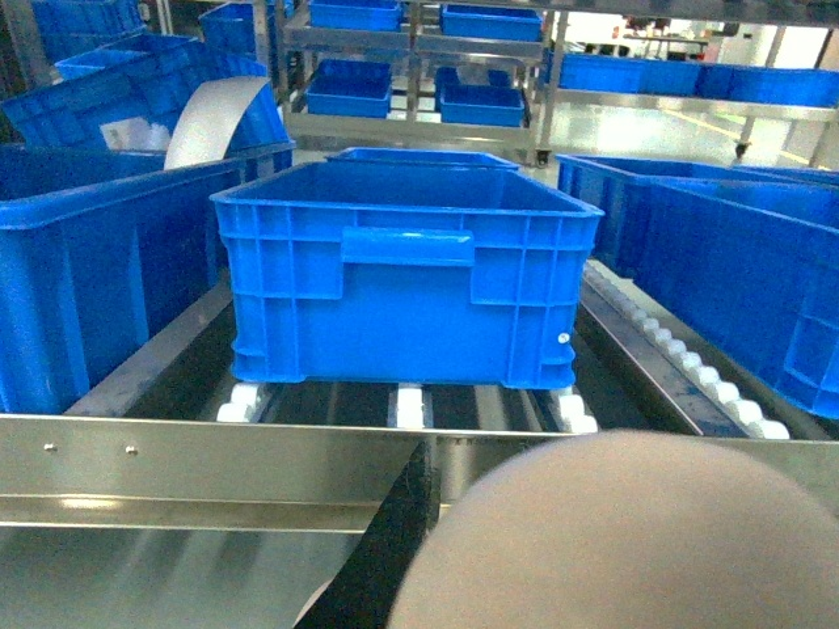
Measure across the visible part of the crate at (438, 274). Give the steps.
True span ≈ 28.4 cm
Endpoints: (230, 269), (579, 278)
Apparent span = sqrt((579 - 230)^2 + (278 - 269)^2) = 349 px
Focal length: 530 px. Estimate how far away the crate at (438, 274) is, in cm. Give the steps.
Depth = focal length * true span / apparent span = 530 * 28.4 / 349 = 43.1 cm
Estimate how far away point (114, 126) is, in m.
0.786
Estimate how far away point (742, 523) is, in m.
0.064
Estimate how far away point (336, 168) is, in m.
0.803
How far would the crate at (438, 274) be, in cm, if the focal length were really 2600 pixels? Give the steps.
Depth = focal length * true span / apparent span = 2600 * 28.4 / 349 = 211.6 cm
